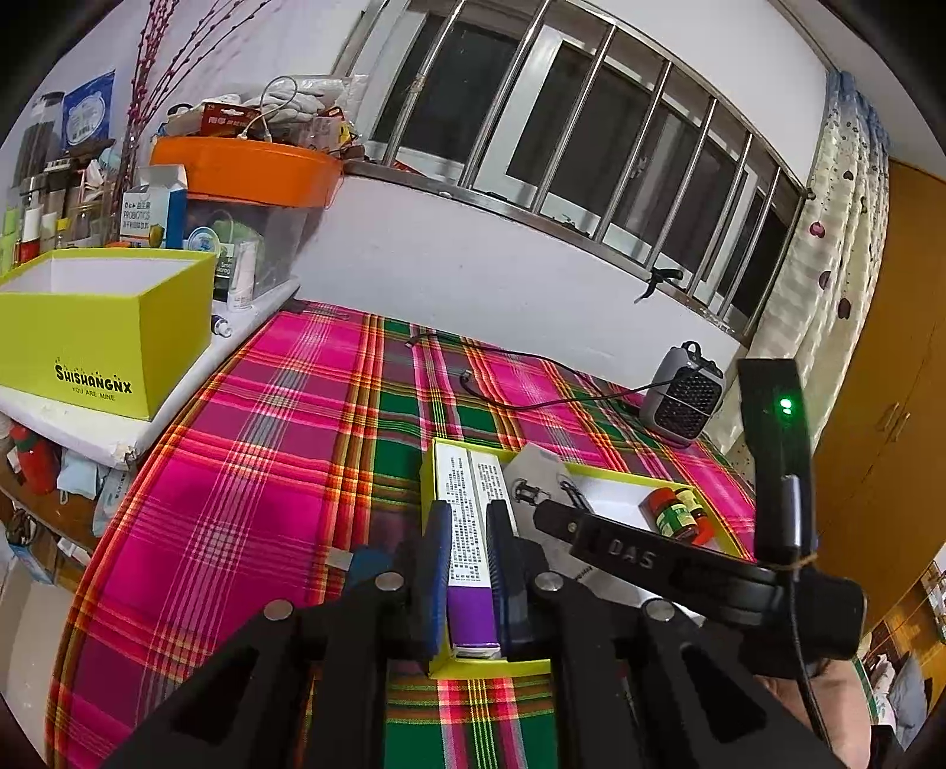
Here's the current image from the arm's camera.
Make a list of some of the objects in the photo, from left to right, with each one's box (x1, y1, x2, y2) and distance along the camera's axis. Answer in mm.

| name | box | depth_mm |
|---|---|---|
| orange plastic basin | [151, 137, 342, 208] | 306 |
| white tube | [227, 240, 257, 311] | 374 |
| yellow-green open box | [420, 438, 744, 680] | 127 |
| small gray heater | [639, 341, 725, 447] | 472 |

